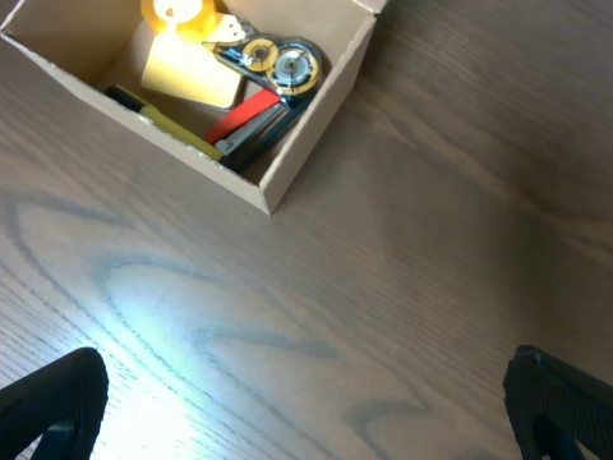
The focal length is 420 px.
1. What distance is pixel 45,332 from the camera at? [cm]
Around 32.2 centimetres
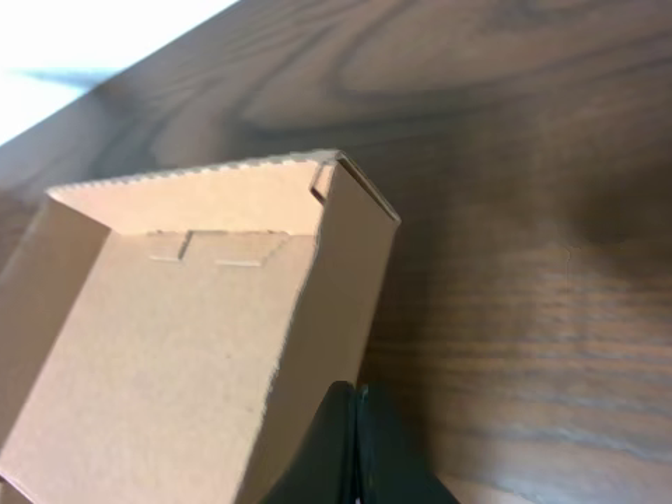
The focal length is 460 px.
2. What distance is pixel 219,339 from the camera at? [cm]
Around 18.4 centimetres
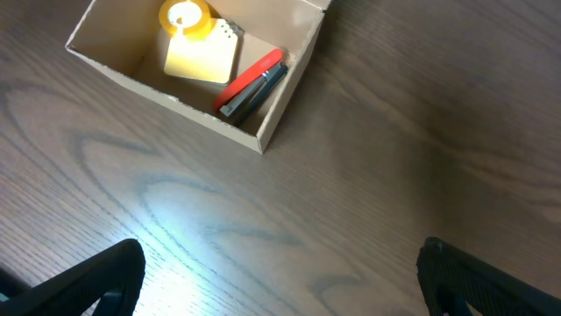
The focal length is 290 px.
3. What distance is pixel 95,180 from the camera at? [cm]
Around 33.0 centimetres
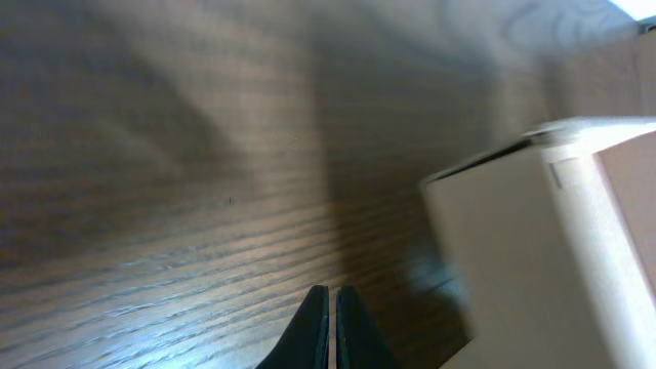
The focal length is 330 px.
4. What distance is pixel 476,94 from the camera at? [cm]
Around 26.4 centimetres
